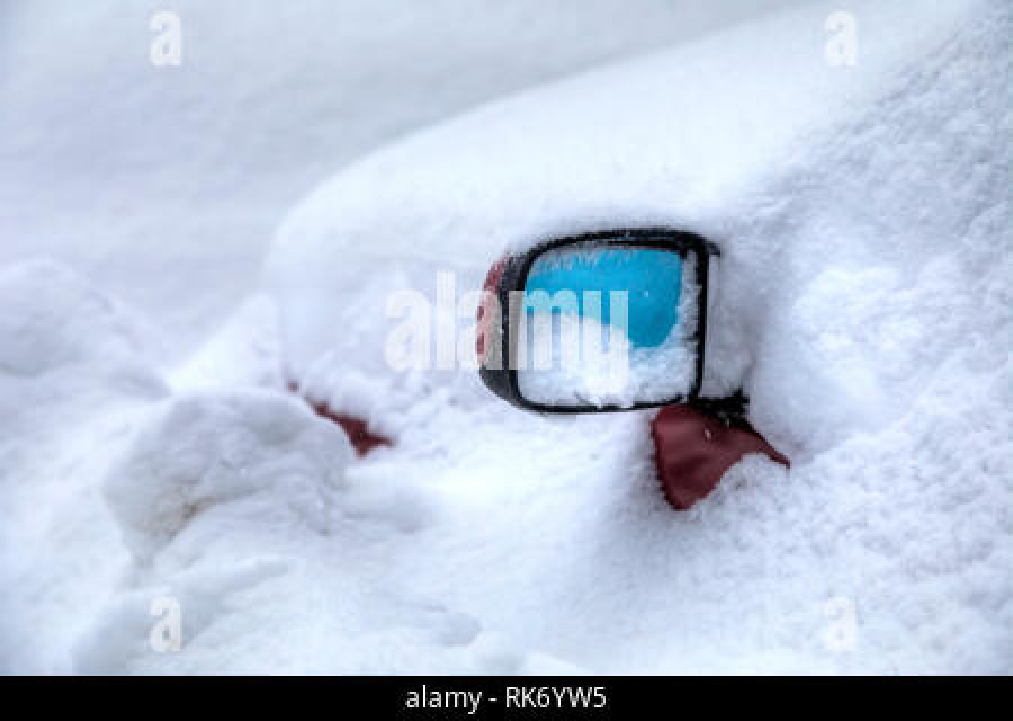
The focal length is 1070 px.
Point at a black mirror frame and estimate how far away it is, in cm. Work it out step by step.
Position in the image: (611, 237)
Endpoints: (480, 366), (719, 251)
Size in pixels = √((719 - 480)² + (366 - 251)²) = 265 px
True size ≈ 24.9 cm
Distance from the camera = focal length × true size / size in pixels = 1070 × 24.9 / 265 = 100.5 cm
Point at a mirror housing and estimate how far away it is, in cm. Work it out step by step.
Position in the image: (599, 318)
Endpoints: (478, 350), (705, 296)
Size in pixels = √((705 - 478)² + (350 - 296)²) = 233 px
True size ≈ 22.6 cm
Distance from the camera = focal length × true size / size in pixels = 1070 × 22.6 / 233 = 103.8 cm
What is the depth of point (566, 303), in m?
1.036
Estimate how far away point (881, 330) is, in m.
0.973
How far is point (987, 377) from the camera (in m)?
0.928
